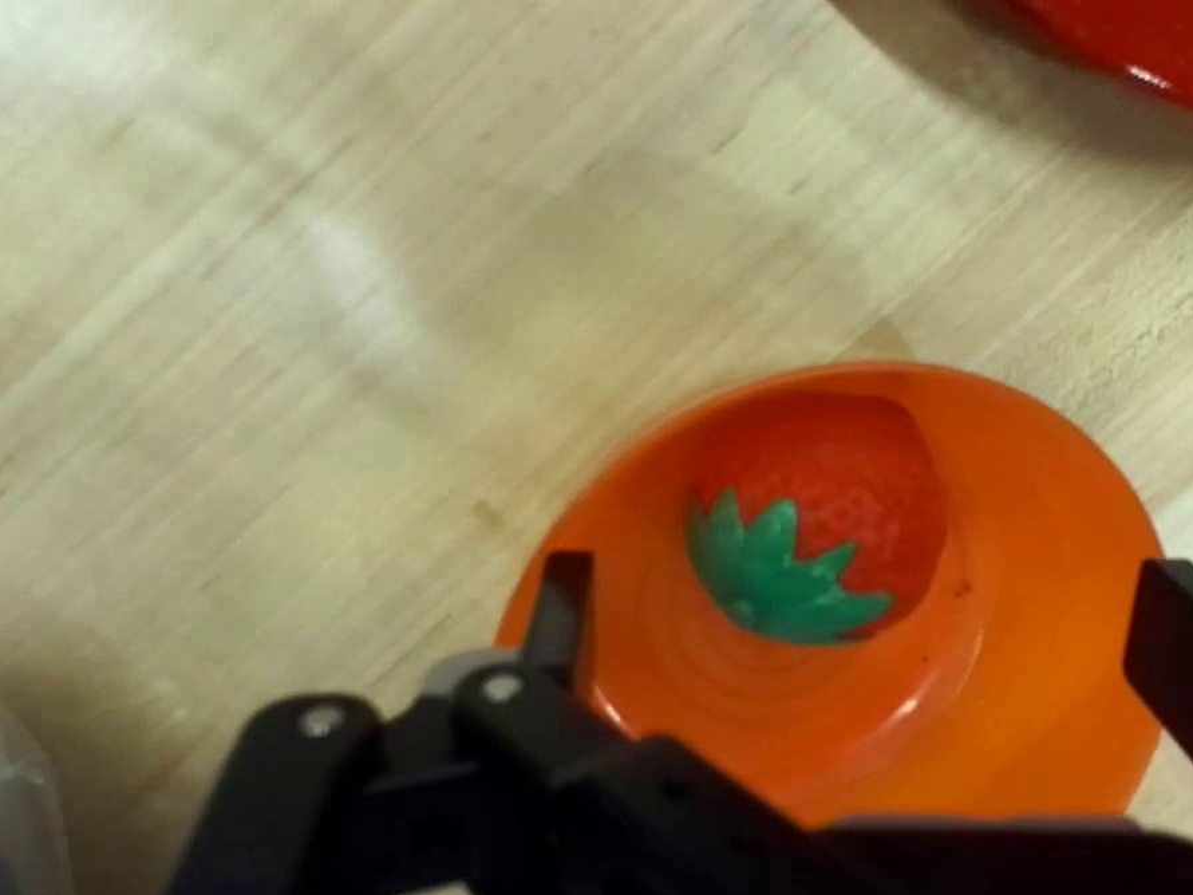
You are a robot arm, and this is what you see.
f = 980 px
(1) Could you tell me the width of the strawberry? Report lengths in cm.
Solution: 4.9 centimeters
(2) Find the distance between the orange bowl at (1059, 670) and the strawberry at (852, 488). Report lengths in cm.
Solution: 6.3 centimeters
